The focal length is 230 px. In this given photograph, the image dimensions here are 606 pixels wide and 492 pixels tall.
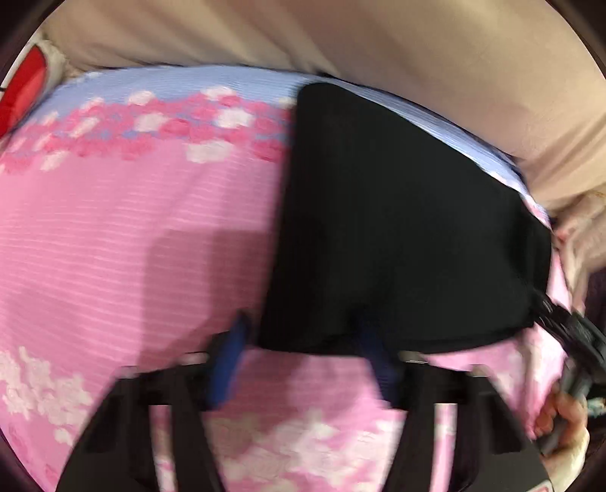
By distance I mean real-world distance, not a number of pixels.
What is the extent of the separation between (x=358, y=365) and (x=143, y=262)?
14.5cm

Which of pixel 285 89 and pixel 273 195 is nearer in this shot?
pixel 273 195

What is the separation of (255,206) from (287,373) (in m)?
0.110

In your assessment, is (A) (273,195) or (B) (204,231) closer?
(B) (204,231)

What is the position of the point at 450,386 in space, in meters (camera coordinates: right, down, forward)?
(0.054, 0.048, 0.062)

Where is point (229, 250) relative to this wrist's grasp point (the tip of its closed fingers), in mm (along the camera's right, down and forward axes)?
(-44, -37, 10)

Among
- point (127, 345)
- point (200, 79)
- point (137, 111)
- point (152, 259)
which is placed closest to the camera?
point (127, 345)

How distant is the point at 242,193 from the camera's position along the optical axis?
6.39 inches

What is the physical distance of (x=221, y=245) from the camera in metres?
0.141

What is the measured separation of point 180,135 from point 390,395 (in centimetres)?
23.6

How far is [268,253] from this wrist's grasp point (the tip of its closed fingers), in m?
0.043

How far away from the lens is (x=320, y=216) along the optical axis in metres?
0.127

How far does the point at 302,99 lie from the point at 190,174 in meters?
0.107

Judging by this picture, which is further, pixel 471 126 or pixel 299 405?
pixel 471 126

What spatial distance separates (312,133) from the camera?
147 millimetres

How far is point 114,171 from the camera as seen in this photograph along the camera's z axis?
0.140 metres

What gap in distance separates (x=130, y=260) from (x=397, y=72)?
35.1 cm

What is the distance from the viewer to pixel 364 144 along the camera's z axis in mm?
148

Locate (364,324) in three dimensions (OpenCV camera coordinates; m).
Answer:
(0.028, 0.032, 0.101)

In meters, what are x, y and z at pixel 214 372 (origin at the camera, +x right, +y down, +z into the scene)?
(-0.031, 0.041, 0.071)

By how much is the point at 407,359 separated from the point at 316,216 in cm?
8.5

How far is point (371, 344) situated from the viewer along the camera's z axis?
9.0 centimetres

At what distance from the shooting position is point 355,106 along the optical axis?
159 mm

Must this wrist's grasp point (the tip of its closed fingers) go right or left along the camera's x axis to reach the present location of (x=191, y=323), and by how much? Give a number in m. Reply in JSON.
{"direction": "left", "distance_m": 0.062}

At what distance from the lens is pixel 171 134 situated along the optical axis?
17.1 cm

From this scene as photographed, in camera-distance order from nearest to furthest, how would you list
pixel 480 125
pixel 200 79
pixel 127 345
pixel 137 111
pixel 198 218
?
pixel 127 345, pixel 198 218, pixel 137 111, pixel 200 79, pixel 480 125

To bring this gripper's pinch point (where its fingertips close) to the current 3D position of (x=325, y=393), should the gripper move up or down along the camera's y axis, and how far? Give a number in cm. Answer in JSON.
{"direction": "down", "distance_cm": 4.3}
